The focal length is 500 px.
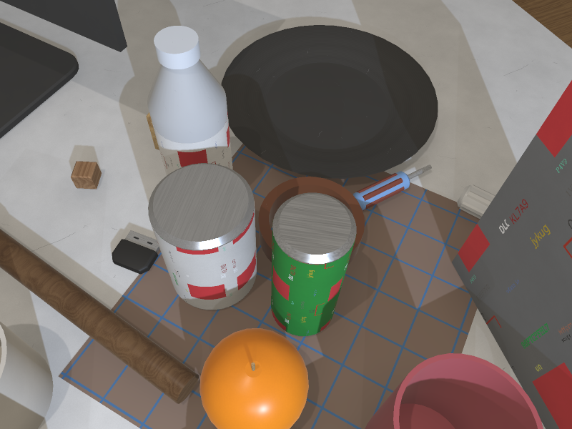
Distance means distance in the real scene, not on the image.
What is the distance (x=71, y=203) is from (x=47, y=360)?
15.1cm

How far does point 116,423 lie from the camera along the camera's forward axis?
366 mm

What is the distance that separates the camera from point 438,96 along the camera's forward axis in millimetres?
570

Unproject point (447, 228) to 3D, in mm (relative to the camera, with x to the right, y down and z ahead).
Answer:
(154, 13, 470)

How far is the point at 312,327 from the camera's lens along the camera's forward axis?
386 millimetres

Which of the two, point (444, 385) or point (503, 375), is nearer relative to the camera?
point (503, 375)

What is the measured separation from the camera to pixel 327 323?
15.76 inches

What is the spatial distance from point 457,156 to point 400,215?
0.339ft

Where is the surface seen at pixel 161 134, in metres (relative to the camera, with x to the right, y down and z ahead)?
(-0.096, -0.062, 0.380)

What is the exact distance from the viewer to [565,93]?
0.912 ft

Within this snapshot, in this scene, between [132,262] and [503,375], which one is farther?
[132,262]

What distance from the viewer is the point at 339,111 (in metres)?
0.55

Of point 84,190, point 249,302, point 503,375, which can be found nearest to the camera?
point 503,375

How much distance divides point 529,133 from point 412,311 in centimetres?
26.2

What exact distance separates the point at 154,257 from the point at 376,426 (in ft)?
0.76

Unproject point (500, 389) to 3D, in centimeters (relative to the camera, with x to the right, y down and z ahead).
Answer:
(12.5, 10.2, 29.0)

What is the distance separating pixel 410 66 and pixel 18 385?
49.2cm

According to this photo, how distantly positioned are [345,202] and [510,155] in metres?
0.20

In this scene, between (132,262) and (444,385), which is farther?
(132,262)

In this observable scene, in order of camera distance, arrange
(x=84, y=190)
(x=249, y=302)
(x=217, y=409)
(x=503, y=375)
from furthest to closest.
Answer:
(x=84, y=190) > (x=249, y=302) > (x=217, y=409) > (x=503, y=375)

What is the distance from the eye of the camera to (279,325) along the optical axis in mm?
406

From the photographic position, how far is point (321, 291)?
13.09 inches

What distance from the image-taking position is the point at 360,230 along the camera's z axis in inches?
17.20
